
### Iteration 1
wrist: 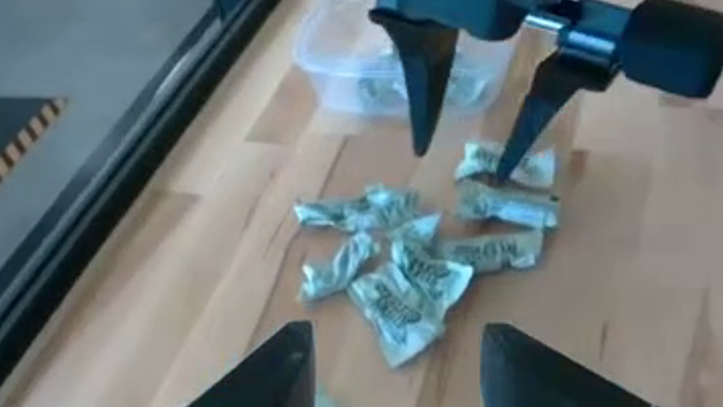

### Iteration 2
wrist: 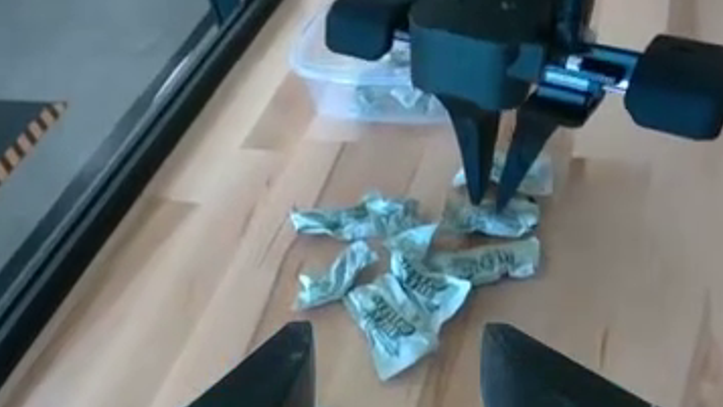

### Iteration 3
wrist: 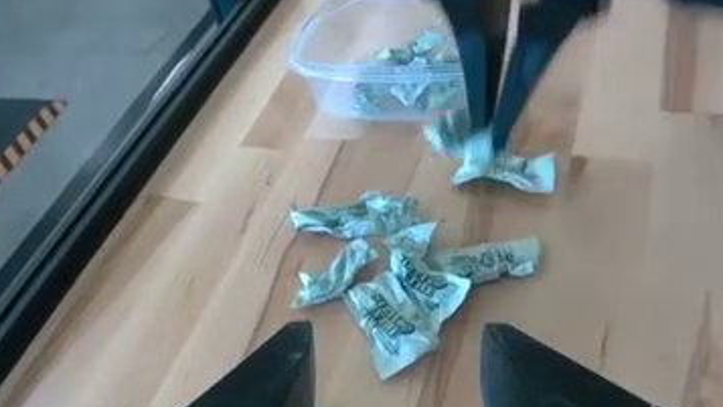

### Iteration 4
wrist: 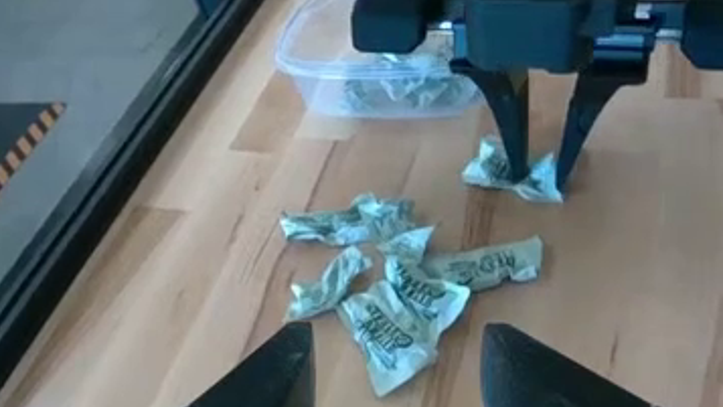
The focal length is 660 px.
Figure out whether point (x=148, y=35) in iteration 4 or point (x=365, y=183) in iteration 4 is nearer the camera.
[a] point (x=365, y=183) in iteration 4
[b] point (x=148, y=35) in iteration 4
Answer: a
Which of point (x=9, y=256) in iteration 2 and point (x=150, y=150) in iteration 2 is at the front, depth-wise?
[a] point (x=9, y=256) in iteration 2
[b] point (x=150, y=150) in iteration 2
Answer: b
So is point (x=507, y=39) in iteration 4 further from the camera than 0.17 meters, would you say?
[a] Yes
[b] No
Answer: a
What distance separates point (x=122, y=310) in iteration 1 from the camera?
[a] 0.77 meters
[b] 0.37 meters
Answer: b
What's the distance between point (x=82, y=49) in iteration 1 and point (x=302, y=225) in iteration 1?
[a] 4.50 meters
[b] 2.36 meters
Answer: b
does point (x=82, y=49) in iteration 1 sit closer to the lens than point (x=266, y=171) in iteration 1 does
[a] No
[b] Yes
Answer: a
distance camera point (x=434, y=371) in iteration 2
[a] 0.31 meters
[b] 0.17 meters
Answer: a
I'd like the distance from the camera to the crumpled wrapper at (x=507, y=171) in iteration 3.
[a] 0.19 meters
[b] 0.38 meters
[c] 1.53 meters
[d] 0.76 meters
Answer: b
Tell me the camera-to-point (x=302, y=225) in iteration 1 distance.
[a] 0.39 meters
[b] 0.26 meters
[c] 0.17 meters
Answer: a
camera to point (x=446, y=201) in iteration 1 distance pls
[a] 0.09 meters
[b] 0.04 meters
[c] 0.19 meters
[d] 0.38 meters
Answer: d
